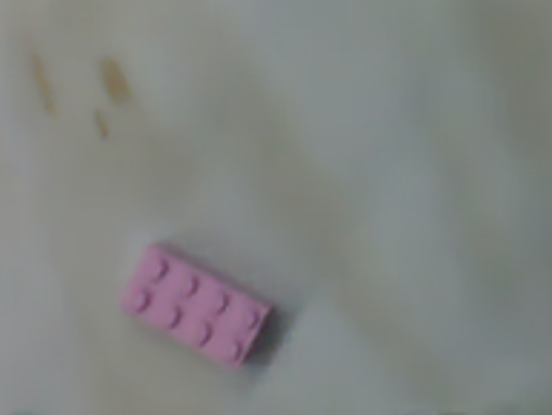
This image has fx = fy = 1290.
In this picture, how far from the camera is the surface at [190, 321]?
303 millimeters.
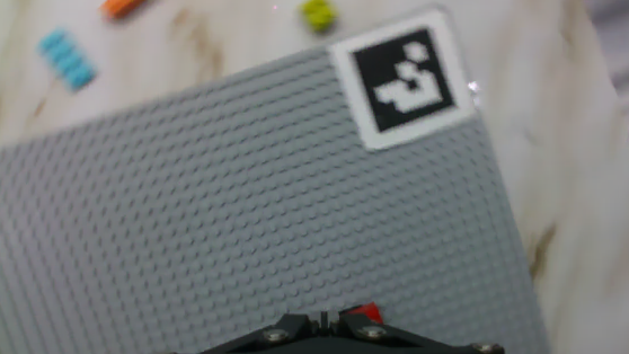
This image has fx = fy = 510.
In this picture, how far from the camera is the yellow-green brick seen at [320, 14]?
288 millimeters.
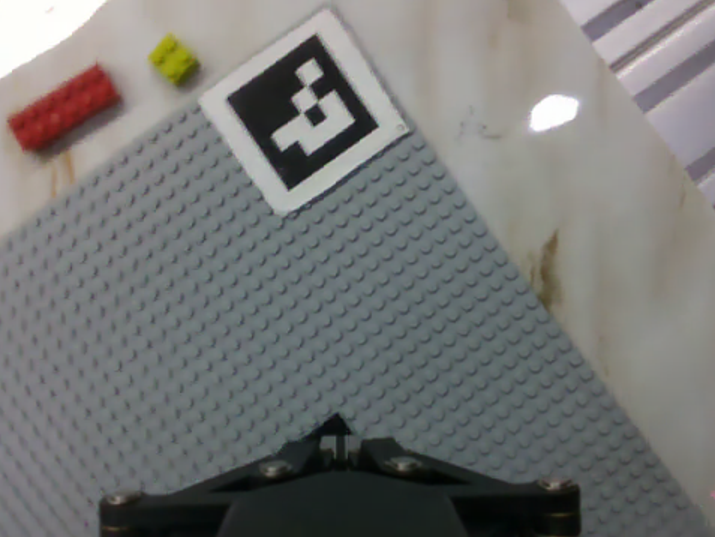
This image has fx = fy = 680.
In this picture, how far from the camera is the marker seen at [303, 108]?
302 millimeters.
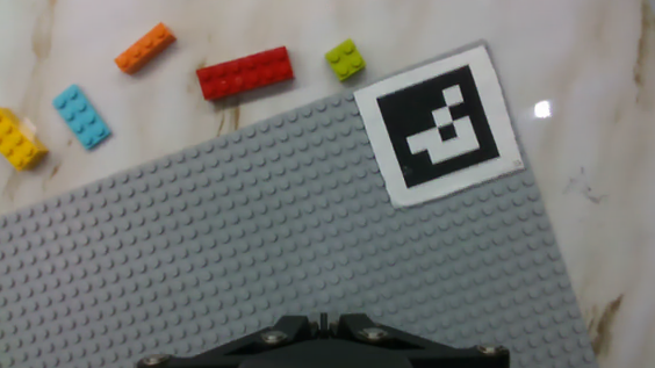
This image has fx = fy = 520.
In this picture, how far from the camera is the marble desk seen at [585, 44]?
253 millimeters.
